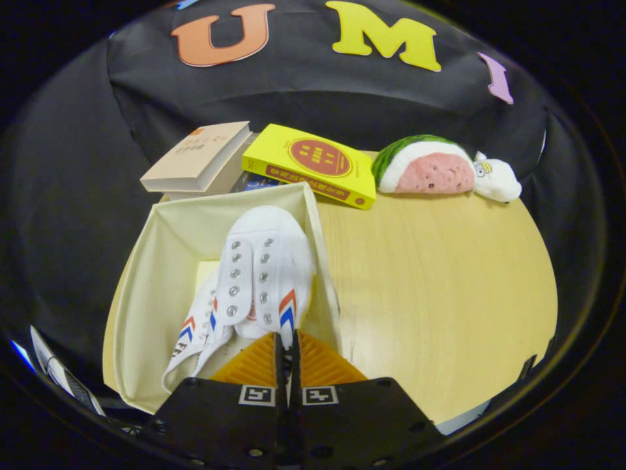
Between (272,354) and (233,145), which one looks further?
(233,145)

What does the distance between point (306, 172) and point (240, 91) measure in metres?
0.407

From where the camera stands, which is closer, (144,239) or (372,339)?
(144,239)

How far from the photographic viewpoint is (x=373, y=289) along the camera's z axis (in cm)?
31.9

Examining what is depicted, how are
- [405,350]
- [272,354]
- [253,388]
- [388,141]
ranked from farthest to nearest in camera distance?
[388,141]
[405,350]
[272,354]
[253,388]

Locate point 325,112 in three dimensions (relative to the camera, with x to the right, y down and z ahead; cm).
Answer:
(4.6, -41.9, 52.6)

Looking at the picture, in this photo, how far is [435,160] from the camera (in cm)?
38.9

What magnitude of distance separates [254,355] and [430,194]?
562mm

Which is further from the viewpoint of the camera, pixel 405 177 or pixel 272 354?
pixel 405 177

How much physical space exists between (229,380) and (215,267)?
27.4 cm

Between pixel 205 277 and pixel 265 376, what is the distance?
269 mm

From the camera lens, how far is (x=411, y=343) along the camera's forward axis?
0.255 m

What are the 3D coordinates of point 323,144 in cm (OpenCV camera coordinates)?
(3.0, -25.0, 46.6)

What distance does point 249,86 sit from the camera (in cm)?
43.9

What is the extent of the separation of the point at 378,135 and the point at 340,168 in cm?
29.7

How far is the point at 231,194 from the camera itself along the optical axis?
0.748 feet

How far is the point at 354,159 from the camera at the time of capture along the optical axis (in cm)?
46.9

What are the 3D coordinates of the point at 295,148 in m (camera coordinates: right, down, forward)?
(-0.034, -0.218, 0.426)

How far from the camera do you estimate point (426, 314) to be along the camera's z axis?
285mm

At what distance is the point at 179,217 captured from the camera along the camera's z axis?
0.242 meters

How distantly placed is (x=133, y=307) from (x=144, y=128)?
0.759 metres

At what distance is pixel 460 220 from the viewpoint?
17.09 inches

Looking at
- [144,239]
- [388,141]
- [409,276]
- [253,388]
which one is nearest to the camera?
[253,388]
